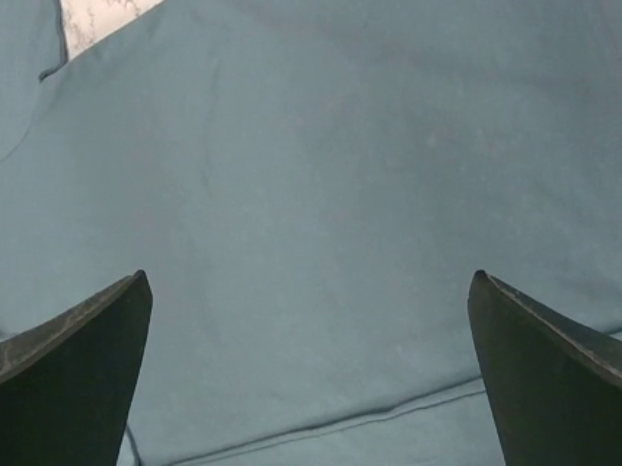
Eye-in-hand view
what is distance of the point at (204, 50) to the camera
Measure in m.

I'd say 0.375 m.

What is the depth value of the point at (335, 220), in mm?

The depth is 333 mm.

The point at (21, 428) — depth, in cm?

The depth is 8.7 cm.

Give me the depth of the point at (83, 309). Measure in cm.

It's about 12.0 cm away.

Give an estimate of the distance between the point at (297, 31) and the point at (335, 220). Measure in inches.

About 4.6 in apart.

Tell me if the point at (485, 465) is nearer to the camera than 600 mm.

yep

